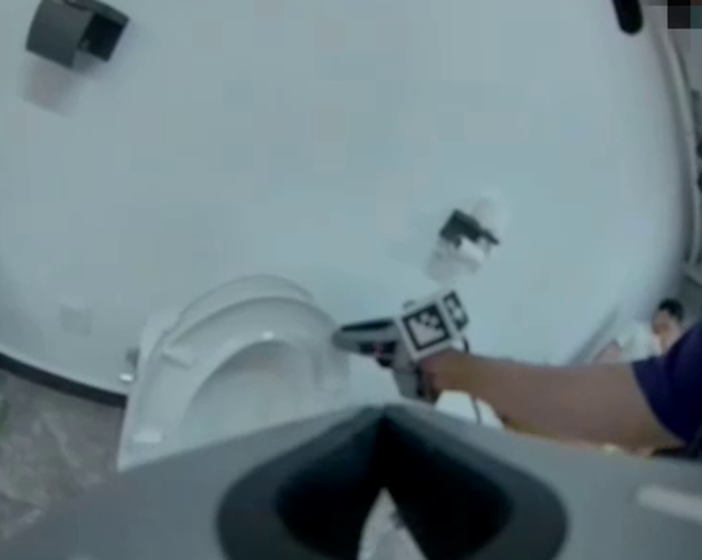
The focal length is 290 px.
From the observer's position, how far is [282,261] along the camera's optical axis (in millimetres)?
758

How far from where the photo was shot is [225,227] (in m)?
0.668

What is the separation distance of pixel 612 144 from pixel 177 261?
1686mm

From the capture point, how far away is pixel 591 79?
0.717 metres

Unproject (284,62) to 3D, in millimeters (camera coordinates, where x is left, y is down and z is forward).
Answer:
(149, -460, 520)

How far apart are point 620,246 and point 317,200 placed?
1.806m

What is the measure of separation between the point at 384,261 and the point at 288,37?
628mm

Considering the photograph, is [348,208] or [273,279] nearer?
[273,279]

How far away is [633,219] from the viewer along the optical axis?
124.0 centimetres

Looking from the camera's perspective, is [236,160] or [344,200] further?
[344,200]

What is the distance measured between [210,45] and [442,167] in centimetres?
64.2

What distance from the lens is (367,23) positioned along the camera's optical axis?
1.682ft

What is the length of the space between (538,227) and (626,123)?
2.333 ft

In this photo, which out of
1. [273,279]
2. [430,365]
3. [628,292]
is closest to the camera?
[430,365]

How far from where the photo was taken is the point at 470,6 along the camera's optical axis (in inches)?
20.74

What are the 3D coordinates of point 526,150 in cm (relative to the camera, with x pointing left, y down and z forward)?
(-57.4, -42.7, 79.9)

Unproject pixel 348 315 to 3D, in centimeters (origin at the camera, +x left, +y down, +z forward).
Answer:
(1.0, 11.3, 91.8)

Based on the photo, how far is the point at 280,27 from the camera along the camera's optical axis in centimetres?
47.8

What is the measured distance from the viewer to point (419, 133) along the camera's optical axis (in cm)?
68.2

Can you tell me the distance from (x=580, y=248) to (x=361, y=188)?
46.68 inches

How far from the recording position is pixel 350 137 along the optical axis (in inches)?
25.33

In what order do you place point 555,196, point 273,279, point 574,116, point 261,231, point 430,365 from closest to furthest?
point 430,365 → point 273,279 → point 261,231 → point 574,116 → point 555,196

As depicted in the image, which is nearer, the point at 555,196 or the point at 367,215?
the point at 367,215
